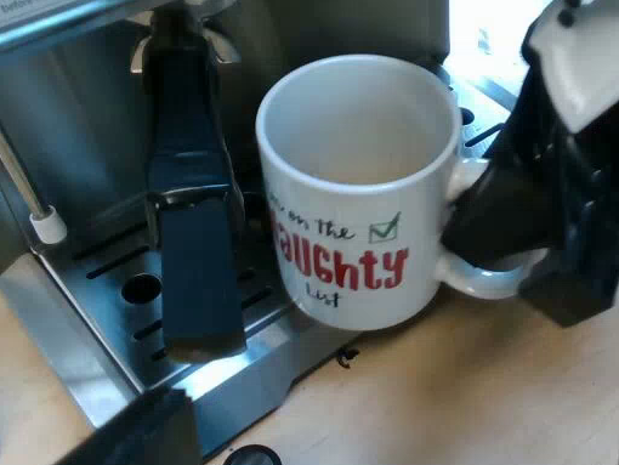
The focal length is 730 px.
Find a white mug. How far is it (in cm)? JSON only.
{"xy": [353, 190], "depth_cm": 26.4}
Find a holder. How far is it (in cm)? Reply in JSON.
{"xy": [189, 226], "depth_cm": 20.7}
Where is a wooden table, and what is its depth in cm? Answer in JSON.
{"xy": [475, 408], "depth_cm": 39.4}
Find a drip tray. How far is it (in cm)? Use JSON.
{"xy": [123, 287], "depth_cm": 36.4}
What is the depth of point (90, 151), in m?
0.358
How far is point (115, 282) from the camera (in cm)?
36.6
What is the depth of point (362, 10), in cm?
43.4
